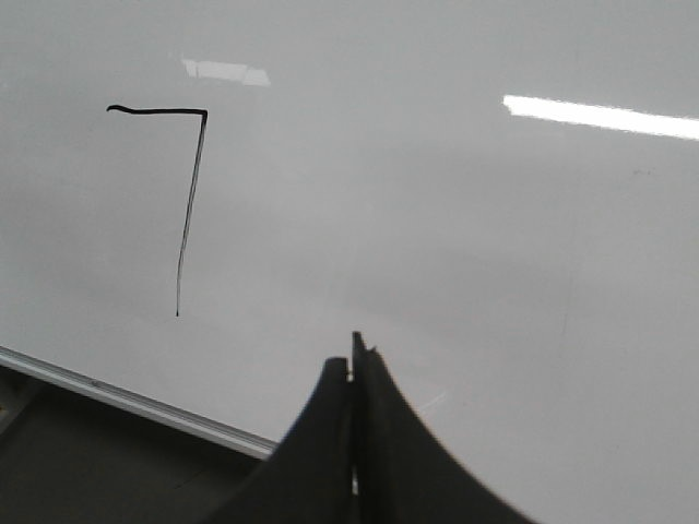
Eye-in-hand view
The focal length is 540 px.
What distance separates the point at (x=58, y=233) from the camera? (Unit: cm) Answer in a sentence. The camera is separated from the point at (x=58, y=233) by 46.7 centimetres.
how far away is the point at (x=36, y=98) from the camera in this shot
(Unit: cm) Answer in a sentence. The estimated depth of the point at (x=36, y=98) from the camera is 44.3 centimetres.
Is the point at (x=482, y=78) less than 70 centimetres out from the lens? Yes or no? Yes
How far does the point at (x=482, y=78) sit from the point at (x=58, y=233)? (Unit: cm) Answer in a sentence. The distance of the point at (x=58, y=233) from the point at (x=482, y=78) is about 36.9 centimetres.
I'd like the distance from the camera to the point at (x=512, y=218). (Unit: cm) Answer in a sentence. In camera coordinates, the point at (x=512, y=218) has a depth of 33.4 centimetres.
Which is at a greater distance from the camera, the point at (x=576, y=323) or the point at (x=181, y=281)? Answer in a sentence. Seen from the camera, of the point at (x=576, y=323) and the point at (x=181, y=281) the further one is the point at (x=181, y=281).
